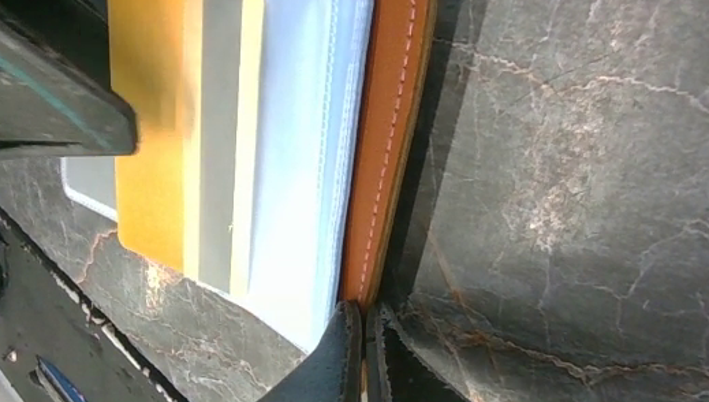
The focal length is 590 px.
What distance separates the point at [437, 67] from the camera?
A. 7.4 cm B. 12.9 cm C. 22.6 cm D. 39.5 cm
B. 12.9 cm
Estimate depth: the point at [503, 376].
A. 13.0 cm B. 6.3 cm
A. 13.0 cm
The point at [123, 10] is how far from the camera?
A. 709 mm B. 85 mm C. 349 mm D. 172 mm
D. 172 mm
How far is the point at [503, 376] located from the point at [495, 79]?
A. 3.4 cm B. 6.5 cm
B. 6.5 cm
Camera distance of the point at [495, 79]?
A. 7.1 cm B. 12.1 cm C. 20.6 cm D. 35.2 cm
B. 12.1 cm
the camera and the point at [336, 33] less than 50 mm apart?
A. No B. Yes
A. No
